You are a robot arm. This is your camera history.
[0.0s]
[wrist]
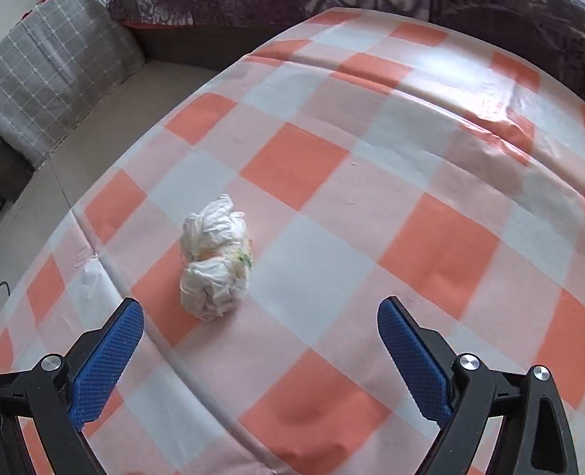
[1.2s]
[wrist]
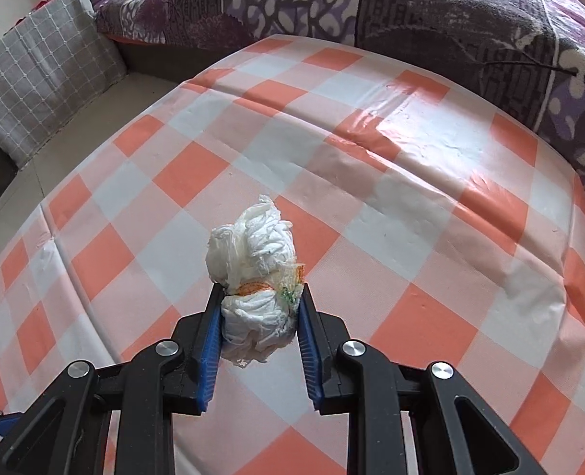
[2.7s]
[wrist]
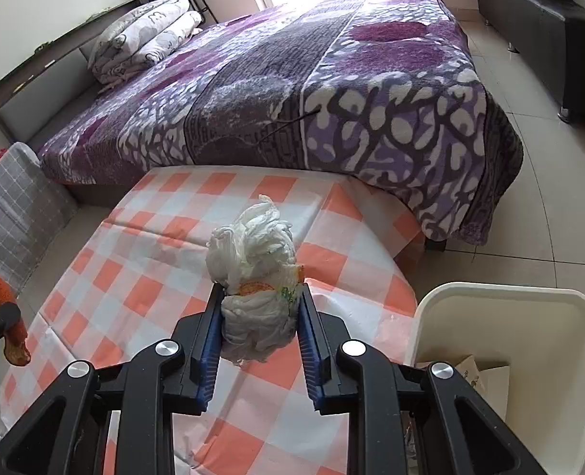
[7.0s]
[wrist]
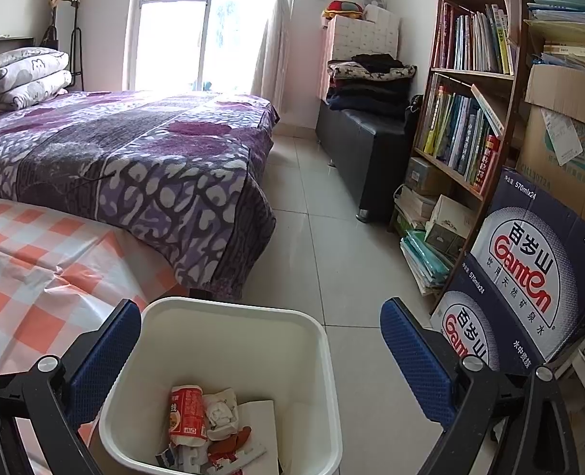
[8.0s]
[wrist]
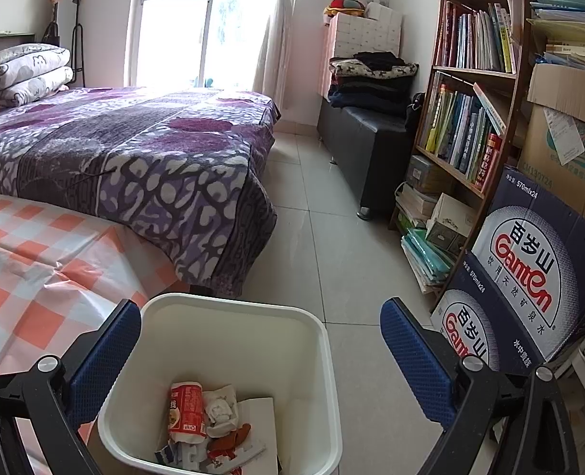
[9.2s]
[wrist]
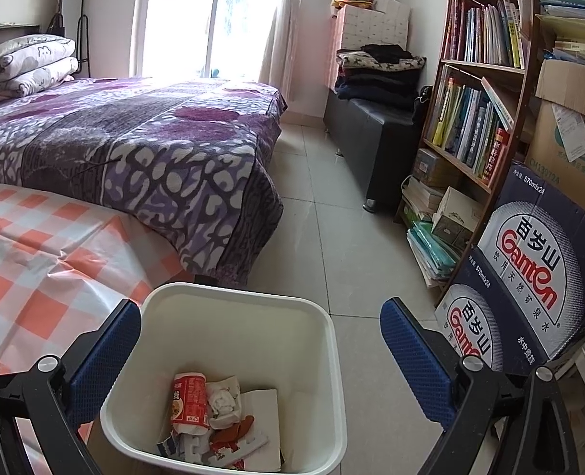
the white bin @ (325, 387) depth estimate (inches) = 12
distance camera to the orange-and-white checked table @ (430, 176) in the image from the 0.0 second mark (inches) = 7
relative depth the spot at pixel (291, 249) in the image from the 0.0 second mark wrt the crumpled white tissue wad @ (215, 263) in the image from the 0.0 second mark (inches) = 1
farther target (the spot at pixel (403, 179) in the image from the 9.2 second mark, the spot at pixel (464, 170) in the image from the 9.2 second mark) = spot at pixel (403, 179) in the image from the 9.2 second mark
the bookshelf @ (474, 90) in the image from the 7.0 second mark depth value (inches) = 26
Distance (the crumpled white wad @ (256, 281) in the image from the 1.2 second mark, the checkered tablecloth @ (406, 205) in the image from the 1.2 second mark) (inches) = 5
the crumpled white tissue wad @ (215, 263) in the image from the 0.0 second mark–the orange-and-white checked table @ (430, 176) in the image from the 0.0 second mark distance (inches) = 6
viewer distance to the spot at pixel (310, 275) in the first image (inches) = 6
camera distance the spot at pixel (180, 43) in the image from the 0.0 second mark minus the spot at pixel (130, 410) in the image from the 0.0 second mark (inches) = 24
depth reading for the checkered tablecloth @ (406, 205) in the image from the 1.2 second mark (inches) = 8
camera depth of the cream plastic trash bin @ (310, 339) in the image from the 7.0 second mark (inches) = 14
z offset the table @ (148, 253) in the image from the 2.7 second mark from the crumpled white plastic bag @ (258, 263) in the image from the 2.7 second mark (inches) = 12
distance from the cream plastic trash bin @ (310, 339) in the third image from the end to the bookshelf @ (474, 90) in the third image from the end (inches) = 32
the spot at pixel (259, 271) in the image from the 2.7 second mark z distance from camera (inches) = 4
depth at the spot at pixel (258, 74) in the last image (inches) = 85
